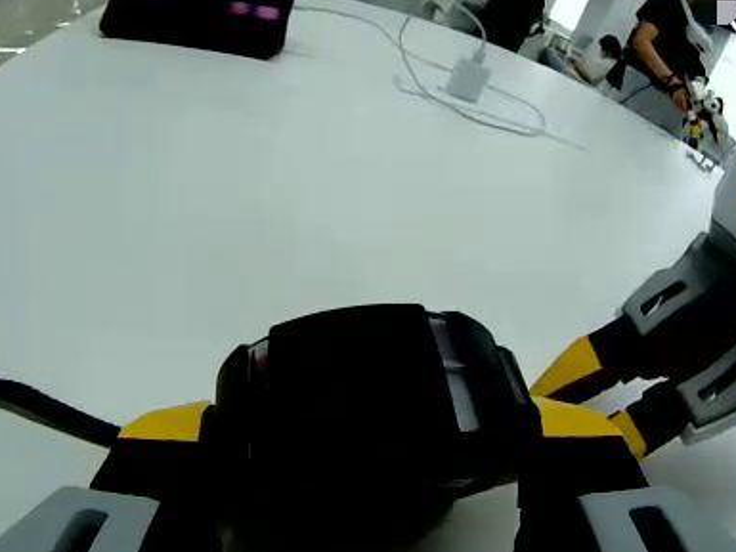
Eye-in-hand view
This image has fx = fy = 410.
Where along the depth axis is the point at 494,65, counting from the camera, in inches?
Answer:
29.3 inches
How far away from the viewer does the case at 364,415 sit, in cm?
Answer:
8.0 centimeters
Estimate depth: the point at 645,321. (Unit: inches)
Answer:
6.1 inches
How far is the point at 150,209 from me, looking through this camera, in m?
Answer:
0.205 meters
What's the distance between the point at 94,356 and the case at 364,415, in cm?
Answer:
12.9 centimeters
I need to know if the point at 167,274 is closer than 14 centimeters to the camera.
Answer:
no
